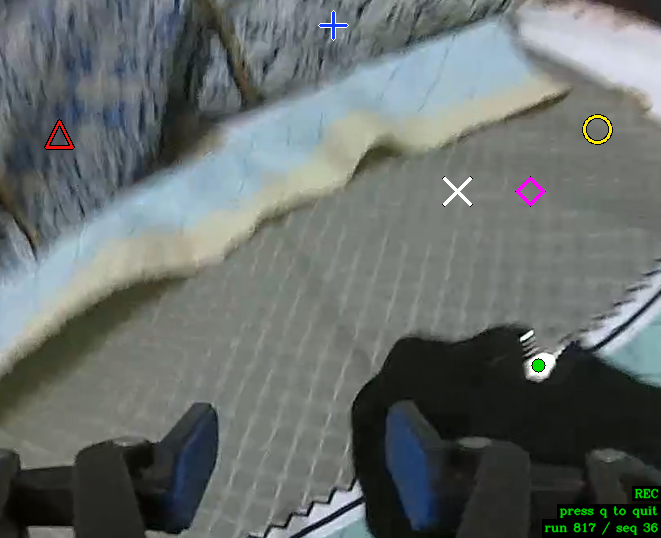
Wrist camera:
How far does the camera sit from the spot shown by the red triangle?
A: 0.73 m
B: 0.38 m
B: 0.38 m

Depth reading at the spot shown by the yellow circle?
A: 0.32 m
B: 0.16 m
A: 0.32 m

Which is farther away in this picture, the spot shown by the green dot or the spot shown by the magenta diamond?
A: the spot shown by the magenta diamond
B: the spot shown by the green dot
A: the spot shown by the magenta diamond

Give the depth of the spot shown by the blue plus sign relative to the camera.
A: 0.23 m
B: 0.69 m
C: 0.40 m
C: 0.40 m

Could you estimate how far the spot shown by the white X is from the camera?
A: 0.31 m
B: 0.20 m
A: 0.31 m

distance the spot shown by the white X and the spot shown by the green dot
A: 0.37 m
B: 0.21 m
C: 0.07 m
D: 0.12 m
D: 0.12 m

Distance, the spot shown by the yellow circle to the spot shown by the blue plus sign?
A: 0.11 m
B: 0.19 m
B: 0.19 m

